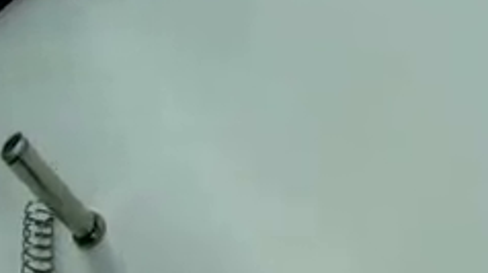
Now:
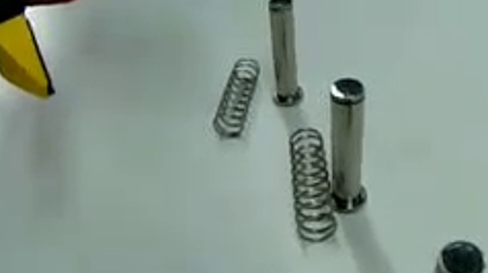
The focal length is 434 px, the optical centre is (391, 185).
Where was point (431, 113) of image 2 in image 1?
[256, 190]
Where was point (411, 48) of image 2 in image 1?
[218, 89]
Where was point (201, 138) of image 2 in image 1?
out of view
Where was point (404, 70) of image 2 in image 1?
[213, 130]
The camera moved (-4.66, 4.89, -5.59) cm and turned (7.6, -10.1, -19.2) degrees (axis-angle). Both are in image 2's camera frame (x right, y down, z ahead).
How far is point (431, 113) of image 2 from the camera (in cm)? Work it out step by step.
In image 1: (256, 190)
Lens distortion: small
With the camera's turn undone = (256, 190) rotated by (-7.6, 10.1, 19.2) degrees = (331, 215)
Disparity in y = 215 - 113 = 102 px
Pixels from centre = 215 - 185 = 30 px
Depth = (focal length * move down - pixels from centre * move ahead) / disparity = (434 * 4.89 - 30 * (-5.59)) / 102 = (2122.26 - (-167.7)) / 102 = 2289.96 / 102 = 22.5 cm
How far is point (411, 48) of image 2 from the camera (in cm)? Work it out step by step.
In image 1: (218, 89)
Lens distortion: too large to triangulate
Depth: about 27.1 cm
